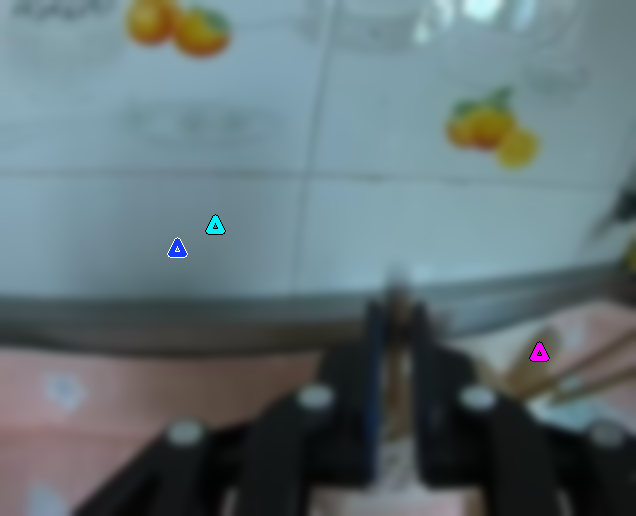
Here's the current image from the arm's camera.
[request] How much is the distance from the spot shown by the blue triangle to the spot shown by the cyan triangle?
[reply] 1.4 inches
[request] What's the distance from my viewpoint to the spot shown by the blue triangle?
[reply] 11.7 inches
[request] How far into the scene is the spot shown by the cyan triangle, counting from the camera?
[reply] 11.5 inches
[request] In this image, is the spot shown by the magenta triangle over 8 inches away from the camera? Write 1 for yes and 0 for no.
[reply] 1
